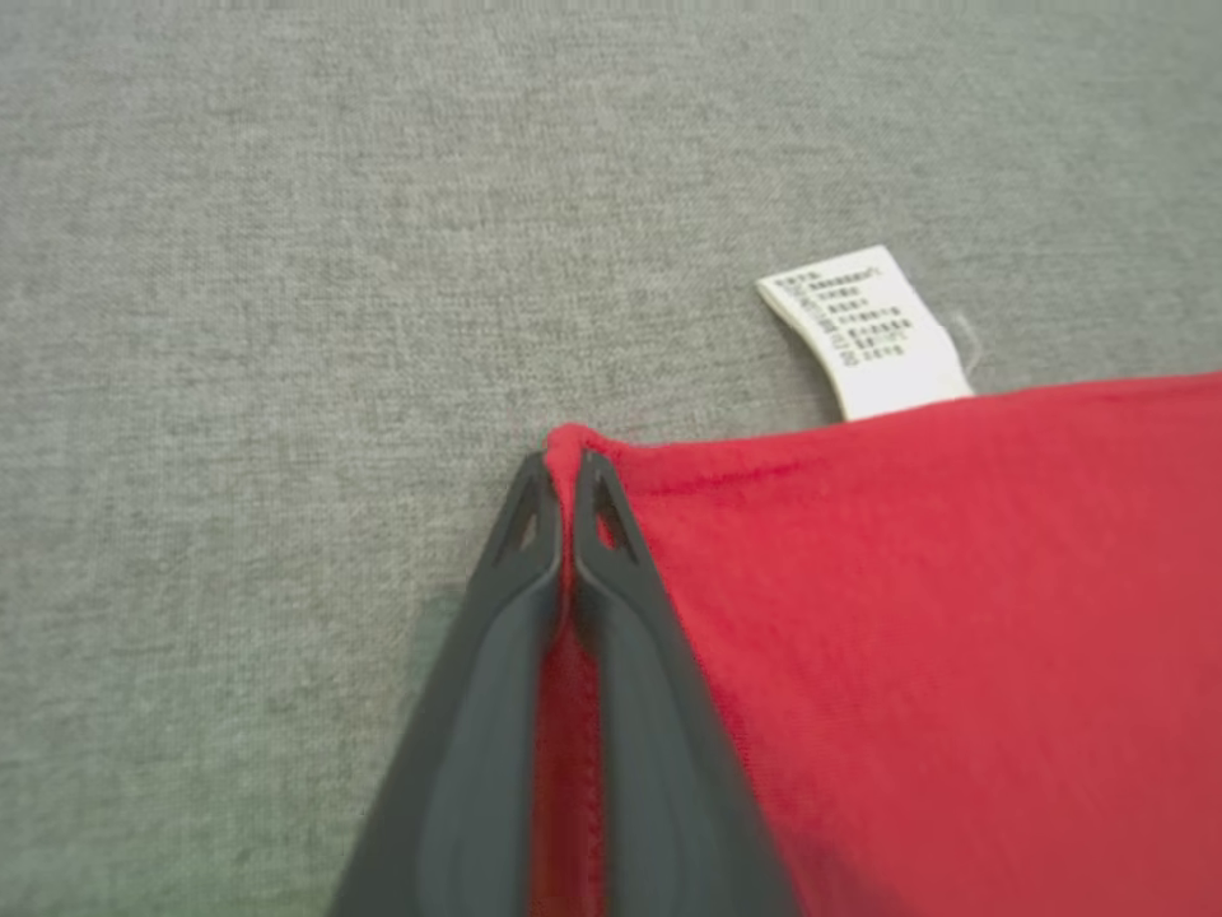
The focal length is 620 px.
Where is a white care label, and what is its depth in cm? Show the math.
Pixel: (872, 327)
Edges: (819, 263), (916, 405)
Span in pixels = √((916 - 819)² + (405 - 263)²) = 172 px
Physical span ≈ 3.0 cm
Distance = focal length × physical span / span in pixels = 620 × 3.0 / 172 = 10.8 cm
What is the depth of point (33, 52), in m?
0.113
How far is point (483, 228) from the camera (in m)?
0.105
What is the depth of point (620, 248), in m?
0.106
